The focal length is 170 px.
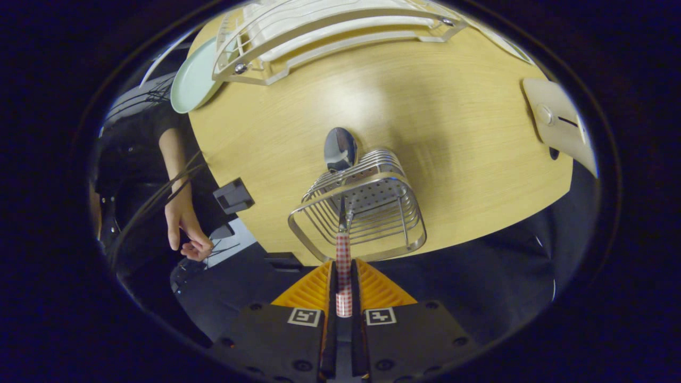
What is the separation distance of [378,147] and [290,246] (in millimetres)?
261

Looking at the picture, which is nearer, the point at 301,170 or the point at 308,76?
the point at 308,76

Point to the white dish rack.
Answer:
[319, 37]

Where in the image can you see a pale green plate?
[192,80]

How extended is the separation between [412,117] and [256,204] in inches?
10.96

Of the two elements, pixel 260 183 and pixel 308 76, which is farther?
pixel 260 183

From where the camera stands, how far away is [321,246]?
0.980ft

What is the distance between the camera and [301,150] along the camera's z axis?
0.690 ft

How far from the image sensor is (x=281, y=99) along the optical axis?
0.17m

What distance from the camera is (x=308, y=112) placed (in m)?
0.18

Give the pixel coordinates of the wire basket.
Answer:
(362,213)

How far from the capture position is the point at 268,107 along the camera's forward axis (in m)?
0.18

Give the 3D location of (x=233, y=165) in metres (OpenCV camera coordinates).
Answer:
(-0.181, -0.056, 0.231)

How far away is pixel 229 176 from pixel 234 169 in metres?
0.02

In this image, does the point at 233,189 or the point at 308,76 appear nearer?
the point at 308,76

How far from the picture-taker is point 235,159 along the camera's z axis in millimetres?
225

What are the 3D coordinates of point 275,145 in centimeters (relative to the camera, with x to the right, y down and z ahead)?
(-9.5, -7.8, 20.9)

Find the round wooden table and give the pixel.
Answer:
(452, 138)

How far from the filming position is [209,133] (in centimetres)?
19.9

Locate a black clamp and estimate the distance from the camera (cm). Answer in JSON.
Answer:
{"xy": [233, 196], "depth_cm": 25.4}

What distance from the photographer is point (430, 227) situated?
0.25m

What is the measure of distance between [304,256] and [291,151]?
23.8 centimetres
